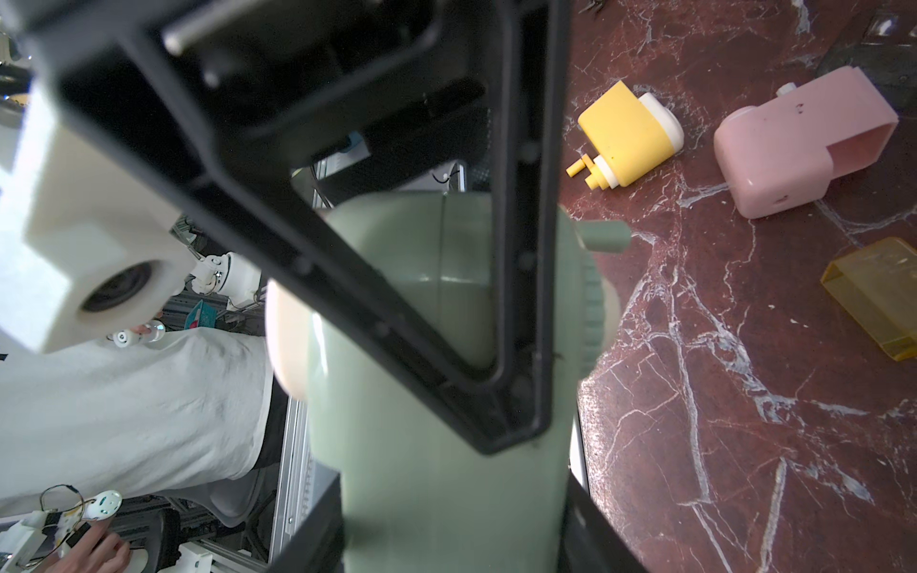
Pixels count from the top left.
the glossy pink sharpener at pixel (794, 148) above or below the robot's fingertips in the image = Above.
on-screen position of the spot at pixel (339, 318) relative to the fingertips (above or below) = Above.
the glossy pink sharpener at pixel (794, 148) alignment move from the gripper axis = Right: 0.235 m and up: 0.066 m.
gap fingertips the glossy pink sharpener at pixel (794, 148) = 0.301 m.
